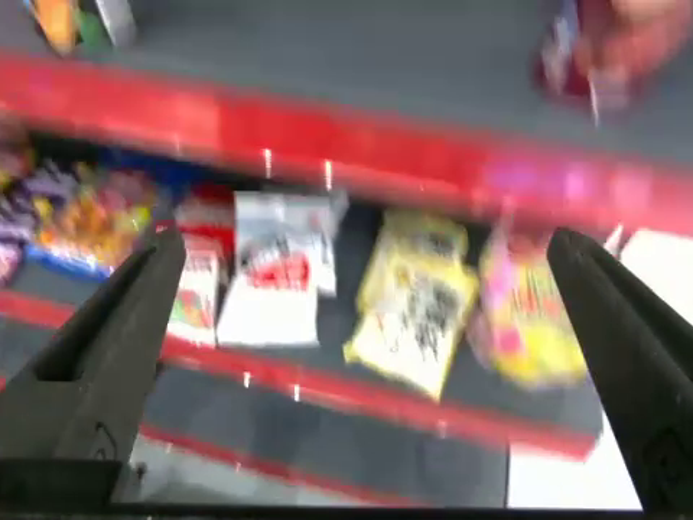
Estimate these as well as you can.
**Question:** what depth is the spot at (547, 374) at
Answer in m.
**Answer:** 0.614 m.

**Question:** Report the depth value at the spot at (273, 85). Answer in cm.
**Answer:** 29.0 cm.

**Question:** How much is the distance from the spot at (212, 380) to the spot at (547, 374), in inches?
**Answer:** 27.5 in.

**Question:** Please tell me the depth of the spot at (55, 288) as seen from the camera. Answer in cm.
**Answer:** 68.4 cm.

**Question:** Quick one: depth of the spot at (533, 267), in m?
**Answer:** 0.535 m.

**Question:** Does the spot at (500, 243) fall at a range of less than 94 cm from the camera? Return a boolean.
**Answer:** True

